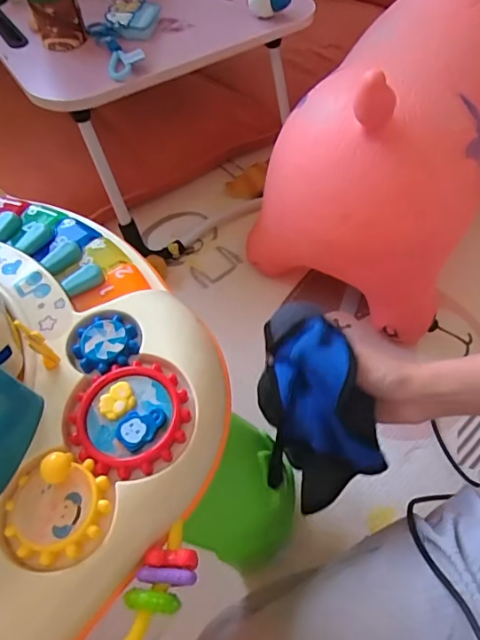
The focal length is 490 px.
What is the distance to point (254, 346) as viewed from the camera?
2.142 feet

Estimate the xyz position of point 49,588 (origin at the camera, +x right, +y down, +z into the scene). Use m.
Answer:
(-0.089, 0.126, 0.242)

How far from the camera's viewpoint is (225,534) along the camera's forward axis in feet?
1.342

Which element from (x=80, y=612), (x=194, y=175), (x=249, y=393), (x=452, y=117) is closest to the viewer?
(x=80, y=612)

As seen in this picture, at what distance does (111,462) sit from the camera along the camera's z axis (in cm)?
26.7

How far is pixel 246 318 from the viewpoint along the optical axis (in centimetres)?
67.8

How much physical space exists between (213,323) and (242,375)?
0.287 feet

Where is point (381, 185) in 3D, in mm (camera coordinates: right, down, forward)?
(138, -131, 474)

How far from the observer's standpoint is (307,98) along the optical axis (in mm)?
548

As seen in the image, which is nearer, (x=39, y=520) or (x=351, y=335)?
(x=39, y=520)

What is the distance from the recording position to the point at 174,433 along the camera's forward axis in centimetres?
27.8

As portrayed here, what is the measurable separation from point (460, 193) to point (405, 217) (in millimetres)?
66

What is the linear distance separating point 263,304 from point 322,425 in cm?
31.4

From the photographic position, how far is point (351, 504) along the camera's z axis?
0.544m

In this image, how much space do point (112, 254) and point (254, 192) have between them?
0.466 metres

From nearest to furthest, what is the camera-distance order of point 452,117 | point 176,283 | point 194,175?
point 452,117
point 176,283
point 194,175

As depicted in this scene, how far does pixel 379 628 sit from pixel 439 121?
1.418 ft

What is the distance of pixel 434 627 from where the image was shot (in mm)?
344

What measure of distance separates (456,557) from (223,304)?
1.379 ft

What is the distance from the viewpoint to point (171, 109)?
0.729 m

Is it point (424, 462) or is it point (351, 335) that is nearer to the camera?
point (424, 462)

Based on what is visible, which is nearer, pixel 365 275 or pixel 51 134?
pixel 365 275

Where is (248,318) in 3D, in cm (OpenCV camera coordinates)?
(1.2, -0.3, 67.7)
